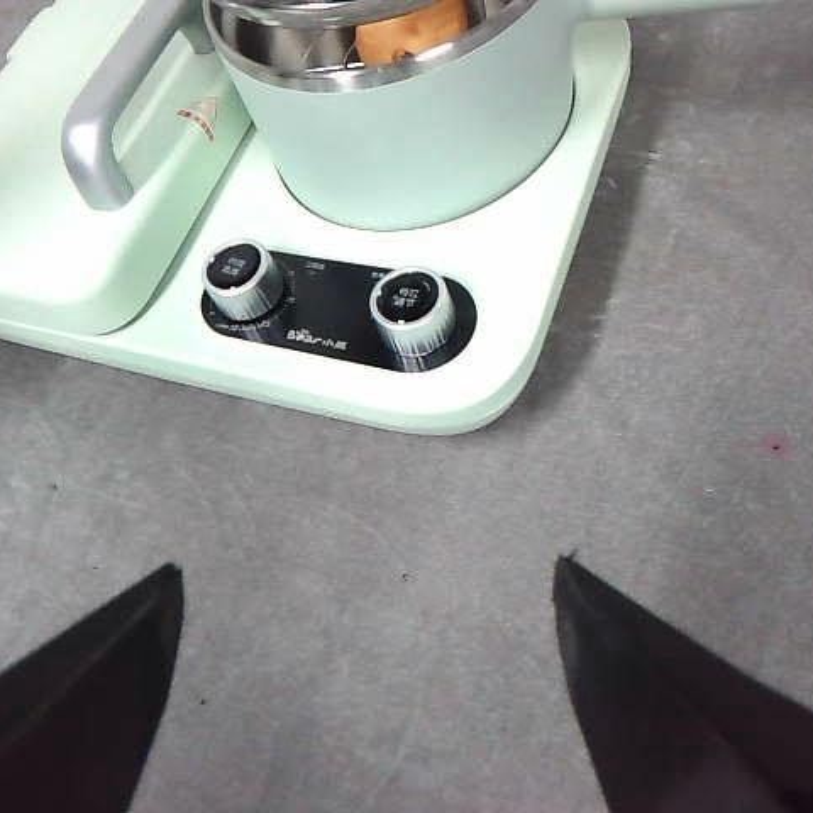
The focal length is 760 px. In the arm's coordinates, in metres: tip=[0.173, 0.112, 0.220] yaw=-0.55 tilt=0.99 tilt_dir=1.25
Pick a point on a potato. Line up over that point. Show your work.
Potato: at (402, 26)
Spot straight below the gripper: (537, 770)
Gap right in the picture ≈ -0.002 m
Gap up in the picture ≈ 0.227 m
Picture right, in the arm's axes = (cos(yaw), sin(yaw)) = (cos(-0.55), sin(-0.55)) = (0.853, -0.523)
Picture up, in the arm's axes = (-sin(yaw), cos(yaw)) = (0.523, 0.853)
Move = gap right × picture right + gap up × picture up = -0.002 × (0.853, -0.523) + 0.227 × (0.523, 0.853) = (0.117, 0.195) m
New position = tip + move = (0.173, 0.112) + (0.117, 0.195) = (0.290, 0.307) m
Distance to move = √(0.117² + 0.195²) = 0.227 m
Lined up already (within 0.02 m)? 0.227 ≥ 0.02, so no
